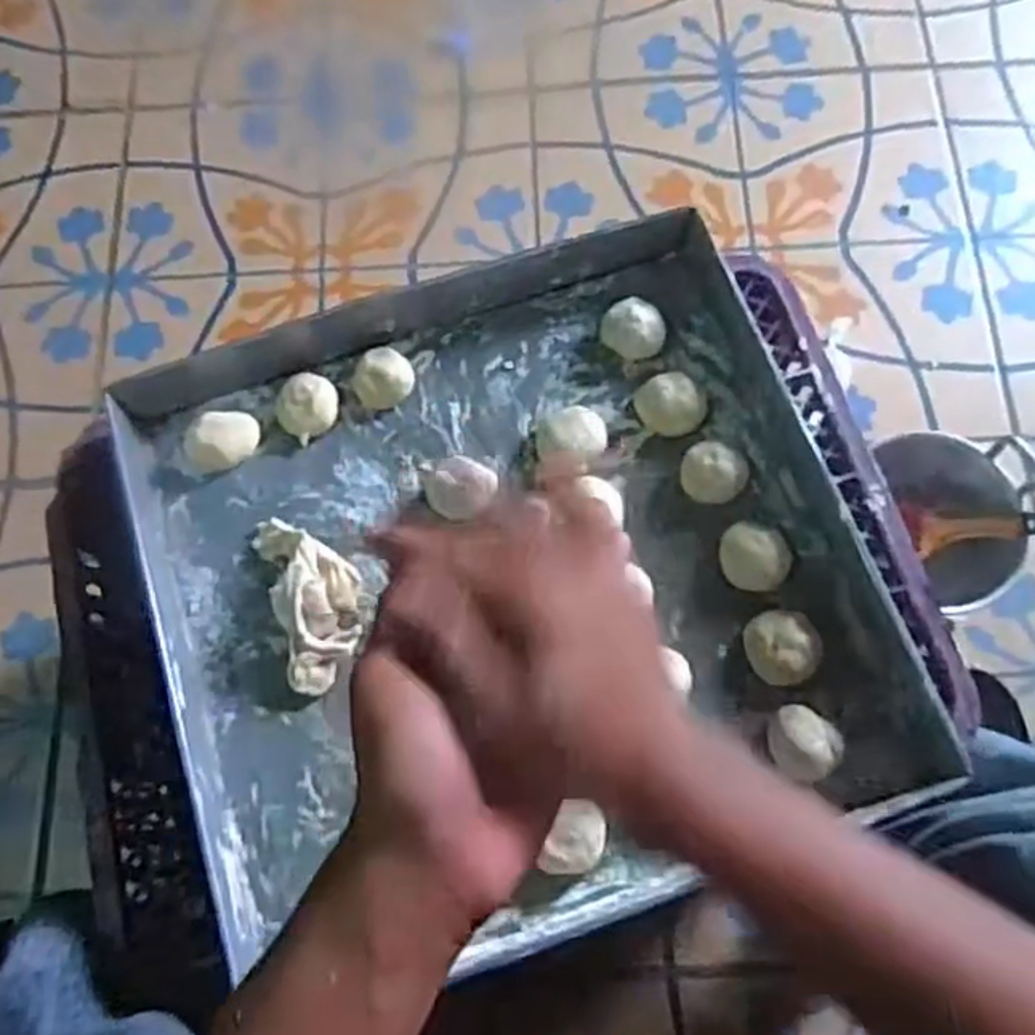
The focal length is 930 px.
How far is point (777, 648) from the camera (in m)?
0.621
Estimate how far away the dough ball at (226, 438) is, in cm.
69.5
